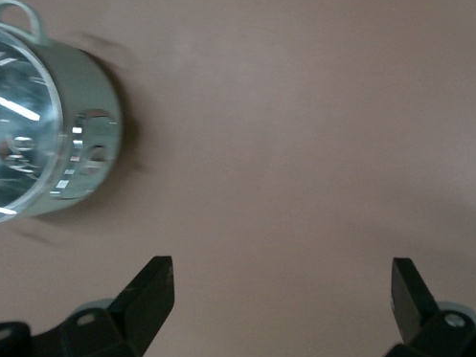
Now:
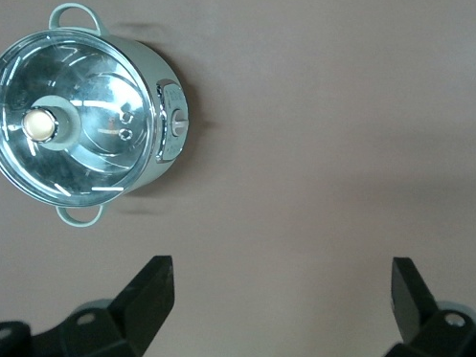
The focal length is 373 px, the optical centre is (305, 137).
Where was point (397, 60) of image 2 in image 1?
[361, 163]
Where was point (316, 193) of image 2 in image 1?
[231, 279]
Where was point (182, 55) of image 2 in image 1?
[136, 85]
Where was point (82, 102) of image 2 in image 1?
[4, 104]
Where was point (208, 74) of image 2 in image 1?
[156, 113]
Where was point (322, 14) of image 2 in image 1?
[295, 90]
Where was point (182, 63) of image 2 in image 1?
[133, 94]
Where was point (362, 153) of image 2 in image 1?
[294, 251]
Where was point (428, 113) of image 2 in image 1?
[378, 230]
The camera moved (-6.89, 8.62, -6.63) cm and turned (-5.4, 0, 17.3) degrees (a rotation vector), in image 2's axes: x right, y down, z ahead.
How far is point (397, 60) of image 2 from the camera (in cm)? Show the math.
In image 1: (361, 163)
Lens distortion: small
Without the rotation = (361, 163) rotated by (5.4, 0, -17.3) degrees = (361, 111)
Parallax in y = 111 − 60 = 51 px
Pixels from centre = 111 − 137 = -26 px
Depth = (focal length × move down − pixels from centre × move ahead) / parallax = (373 × 8.62 − (-26) × (-6.63)) / 51 = (3215.26 − 172.38) / 51 = 3042.88 / 51 = 59.7 cm
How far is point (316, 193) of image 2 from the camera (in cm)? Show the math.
In image 1: (231, 279)
Lens distortion: small
Without the rotation = (231, 279) rotated by (5.4, 0, -17.3) degrees = (272, 255)
Parallax in y = 255 − 193 = 62 px
Pixels from centre = 255 − 137 = 118 px
Depth = (focal length × move down − pixels from centre × move ahead) / parallax = (373 × 8.62 − 118 × (-6.63)) / 62 = (3215.26 − (-782.34)) / 62 = 3997.6 / 62 = 64.5 cm
